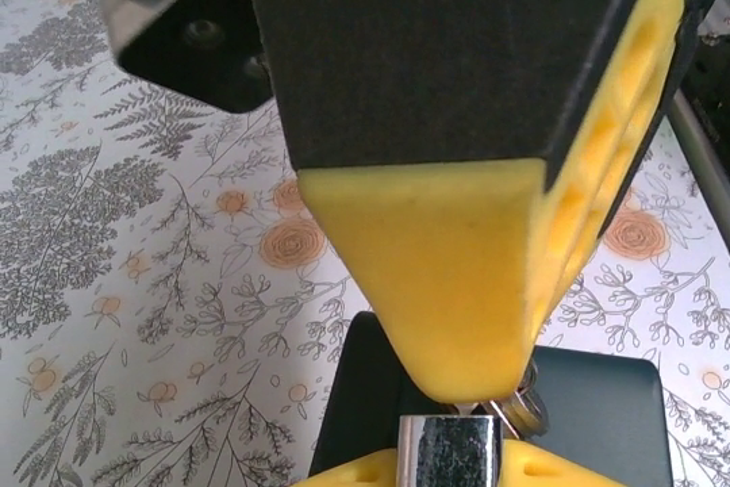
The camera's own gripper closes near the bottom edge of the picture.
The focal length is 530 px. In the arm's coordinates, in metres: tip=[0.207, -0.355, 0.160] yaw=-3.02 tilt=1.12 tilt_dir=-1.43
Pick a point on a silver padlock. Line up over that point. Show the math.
Silver padlock: pixel (449, 443)
Spot straight below the gripper: (447, 472)
Error right in the image: about 0.001 m
Error up in the image: about -0.003 m
Image right, in the arm's axes = (cos(yaw), sin(yaw)) = (cos(-3.02), sin(-3.02)) = (-0.993, -0.121)
Image up, in the arm's axes = (-sin(yaw), cos(yaw)) = (0.121, -0.993)
Move = error right * image right + error up * image up = 0.001 * (-0.993, -0.121) + (-0.003) * (0.121, -0.993) = (-0.001, 0.003) m
New position = tip + move = (0.207, -0.355) + (-0.001, 0.003) = (0.206, -0.352) m
Distance to move = sqrt((-0.001)^2 + 0.003^2) = 0.003 m
Already lined up (within 0.02 m)? 0.003 < 0.02, so yes
